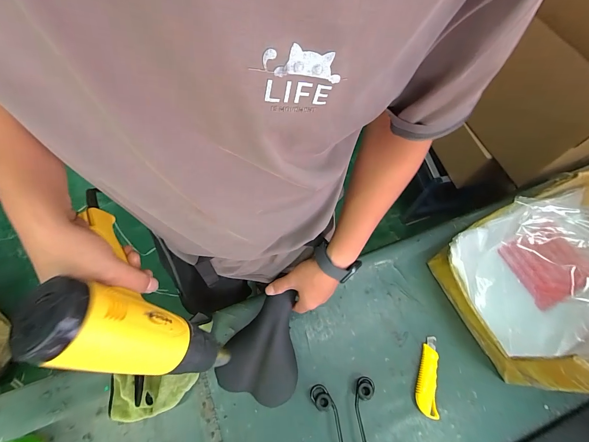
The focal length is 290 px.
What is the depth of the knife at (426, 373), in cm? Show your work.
Opposite edges: (427, 336), (429, 418)
True size across the line of sight ≈ 17.0 cm
Apparent size = √((429 - 427)² + (418 - 336)²) = 82 px
Depth = focal length · true size / apparent size = 290 · 17.0 / 82 = 60.1 cm
